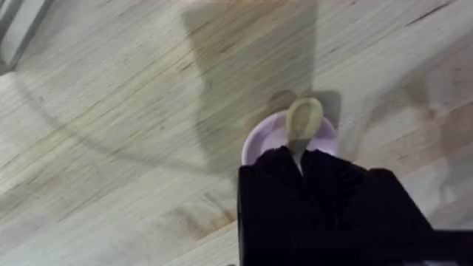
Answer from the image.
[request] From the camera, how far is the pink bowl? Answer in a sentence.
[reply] By my estimate, the pink bowl is 0.210 metres from the camera.
